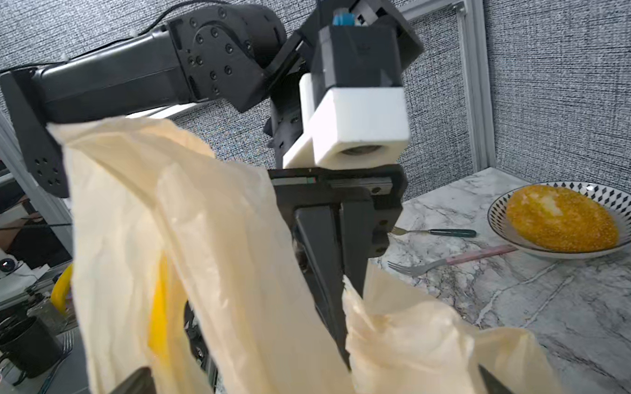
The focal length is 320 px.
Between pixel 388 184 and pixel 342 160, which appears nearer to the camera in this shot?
pixel 342 160

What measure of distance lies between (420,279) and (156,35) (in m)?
0.53

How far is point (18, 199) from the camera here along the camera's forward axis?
87.7cm

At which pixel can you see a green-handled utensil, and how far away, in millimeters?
(450, 233), 658 millimeters

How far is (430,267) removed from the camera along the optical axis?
23.46 inches

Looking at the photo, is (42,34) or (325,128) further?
(42,34)

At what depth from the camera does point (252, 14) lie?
24.3 centimetres

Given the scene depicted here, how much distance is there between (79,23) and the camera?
65.3cm

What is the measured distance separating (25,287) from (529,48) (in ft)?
5.36

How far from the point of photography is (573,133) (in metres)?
0.60

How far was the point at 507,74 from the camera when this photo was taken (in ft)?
2.38

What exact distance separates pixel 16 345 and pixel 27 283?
0.62 metres

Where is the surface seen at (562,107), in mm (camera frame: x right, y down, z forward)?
(470, -158, 614)

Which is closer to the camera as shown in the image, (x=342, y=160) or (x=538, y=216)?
(x=342, y=160)

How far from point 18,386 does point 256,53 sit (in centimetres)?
88.0

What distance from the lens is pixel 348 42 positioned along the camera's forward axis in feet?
0.39

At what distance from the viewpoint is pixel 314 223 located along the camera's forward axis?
0.17 m

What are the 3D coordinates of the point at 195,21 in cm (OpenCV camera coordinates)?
(-8.6, -11.7, 22.8)
